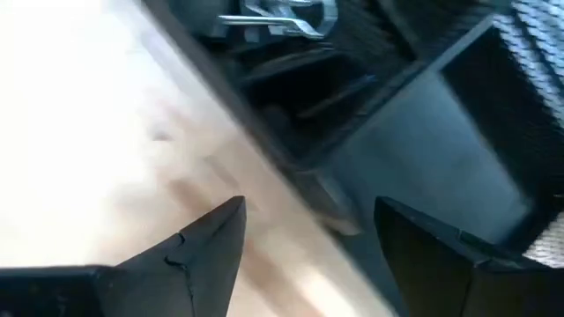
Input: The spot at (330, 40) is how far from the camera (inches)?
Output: 4.7 in
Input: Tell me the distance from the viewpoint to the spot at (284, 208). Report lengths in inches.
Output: 4.6 in
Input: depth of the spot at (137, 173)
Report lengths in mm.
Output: 106 mm
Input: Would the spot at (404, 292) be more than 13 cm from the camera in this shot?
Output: Nope
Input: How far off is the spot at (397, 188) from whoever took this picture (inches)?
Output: 5.0 in
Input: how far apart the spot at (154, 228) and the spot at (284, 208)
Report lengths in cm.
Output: 5.0 cm
